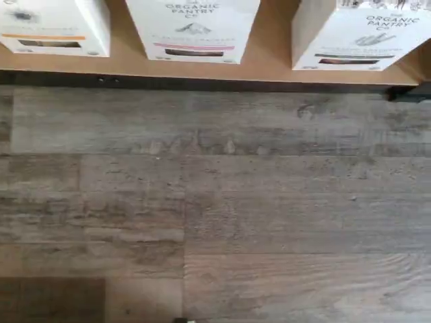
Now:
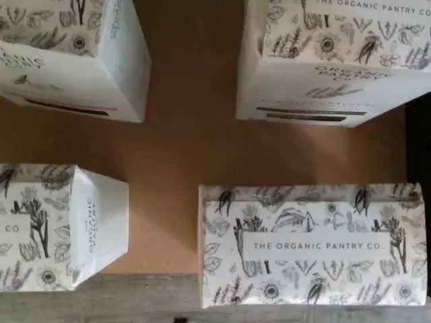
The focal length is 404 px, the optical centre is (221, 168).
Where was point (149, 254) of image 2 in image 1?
[254, 66]
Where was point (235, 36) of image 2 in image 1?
out of view
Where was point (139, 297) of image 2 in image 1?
[236, 117]
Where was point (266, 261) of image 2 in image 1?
out of view
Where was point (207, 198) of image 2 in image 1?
out of view
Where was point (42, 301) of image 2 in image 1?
[166, 117]
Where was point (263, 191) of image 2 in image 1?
out of view
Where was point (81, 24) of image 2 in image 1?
out of view
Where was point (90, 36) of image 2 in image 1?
out of view
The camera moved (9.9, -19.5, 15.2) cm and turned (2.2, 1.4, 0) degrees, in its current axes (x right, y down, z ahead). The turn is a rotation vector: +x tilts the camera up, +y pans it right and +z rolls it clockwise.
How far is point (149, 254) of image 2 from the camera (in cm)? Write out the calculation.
In image 1: (254, 66)
Lens distortion: small
With the camera's turn undone = (254, 66) rotated by (-2.2, -1.4, 0) degrees = (244, 83)
Shift in y = 83 − 254 = -171 px
Pixels from centre = 83 − 168 = -85 px
Depth = (focal length × move down − pixels from centre × move ahead) ÷ shift = (404 × (-19.5) − (-85) × 15.2) ÷ (-171) = (-7878 − (-1292)) ÷ (-171) = -6586 ÷ (-171) = 38.5 cm
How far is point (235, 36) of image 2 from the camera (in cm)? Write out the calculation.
In image 1: out of view, so can't triangulate
Depth by eye ≈ 41.0 cm
